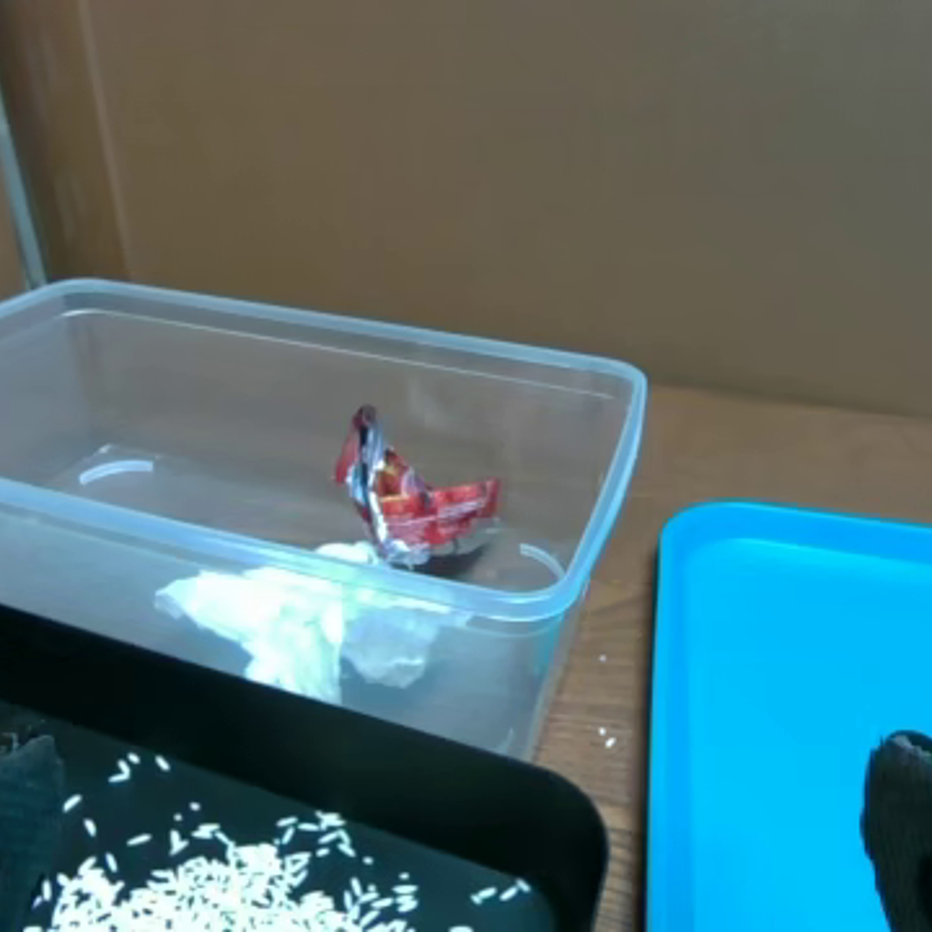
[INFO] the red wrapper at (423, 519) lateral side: Left
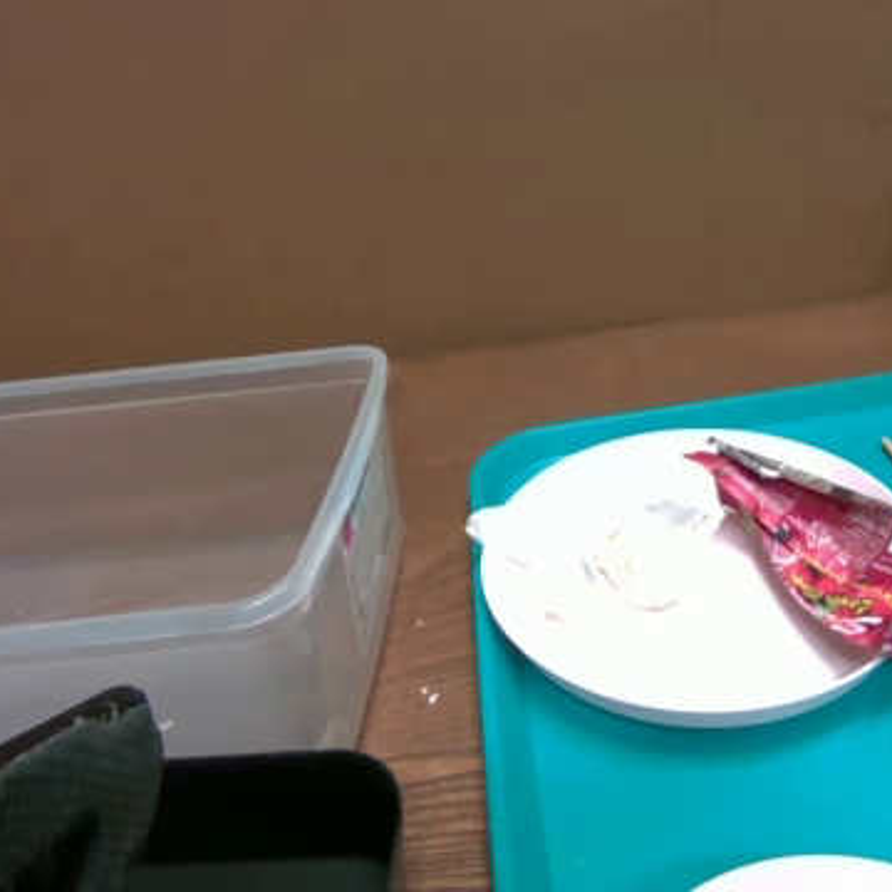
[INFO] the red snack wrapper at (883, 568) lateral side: Right
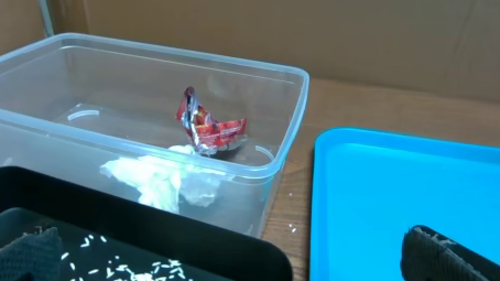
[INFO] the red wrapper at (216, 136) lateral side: Left
